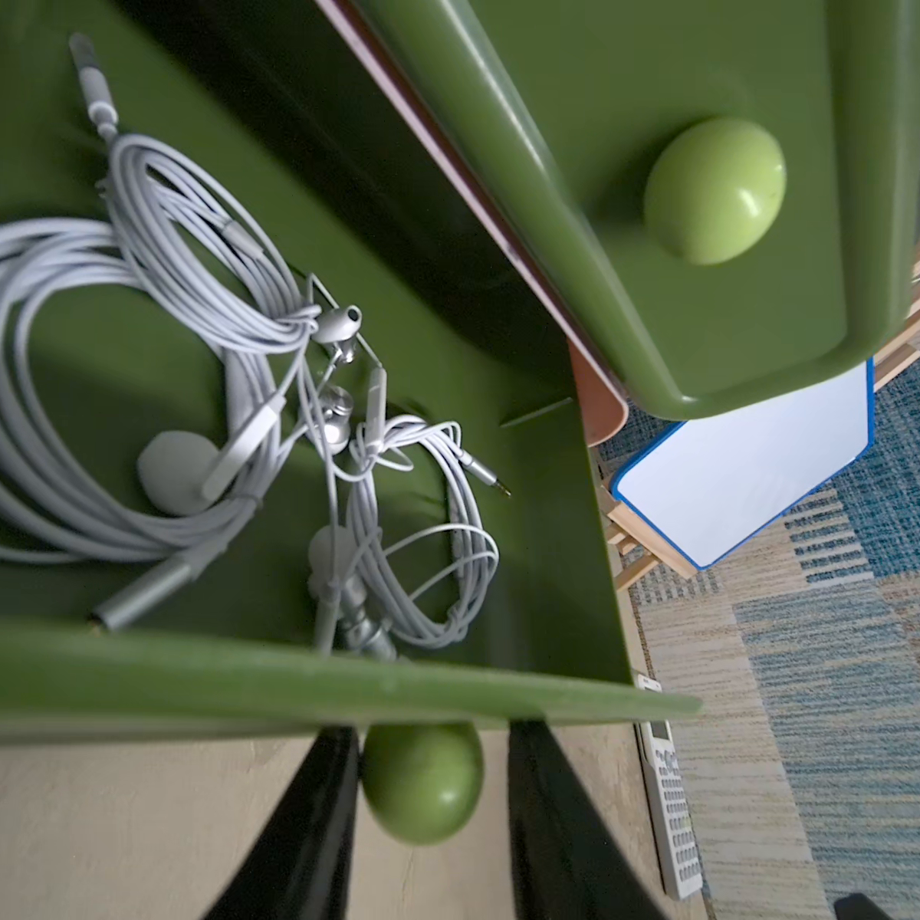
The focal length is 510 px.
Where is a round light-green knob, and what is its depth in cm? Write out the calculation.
Pixel: (715, 183)
Edge pixels: (665, 149), (767, 229)
Span in pixels = sqrt((767 - 665)^2 + (229 - 149)^2) = 130 px
Physical span: about 2.3 cm
Depth = focal length * physical span / span in pixels = 510 * 2.3 / 130 = 9.0 cm
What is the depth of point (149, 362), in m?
0.116
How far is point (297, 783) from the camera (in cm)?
7.3
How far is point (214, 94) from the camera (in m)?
0.150
